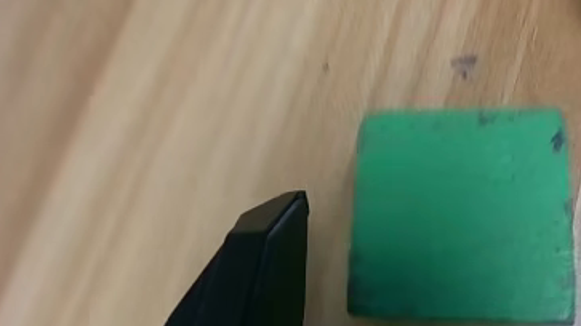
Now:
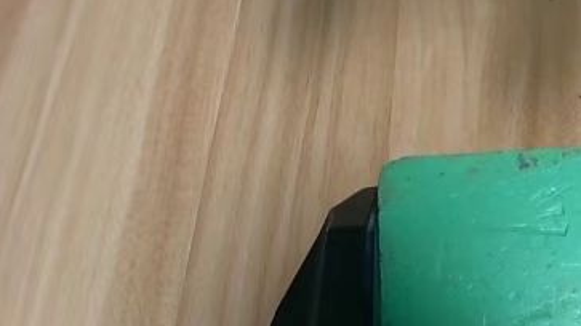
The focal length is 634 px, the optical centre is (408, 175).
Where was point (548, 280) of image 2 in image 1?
moved
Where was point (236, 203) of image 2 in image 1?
out of view
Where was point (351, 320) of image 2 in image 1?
on the gripper
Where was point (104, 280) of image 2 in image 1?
out of view
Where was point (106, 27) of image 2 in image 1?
out of view
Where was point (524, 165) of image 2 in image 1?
moved
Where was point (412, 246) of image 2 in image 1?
moved
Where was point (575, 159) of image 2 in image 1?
moved
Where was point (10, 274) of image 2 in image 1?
out of view
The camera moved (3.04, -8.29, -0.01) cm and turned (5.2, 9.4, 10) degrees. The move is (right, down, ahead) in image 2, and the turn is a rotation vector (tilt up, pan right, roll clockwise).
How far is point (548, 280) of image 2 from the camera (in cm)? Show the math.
In image 1: it moved, so can't triangulate
Depth by eye ≈ 10.7 cm
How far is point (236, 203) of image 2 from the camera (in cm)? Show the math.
In image 1: out of view, so can't triangulate
Depth by eye ≈ 19.5 cm
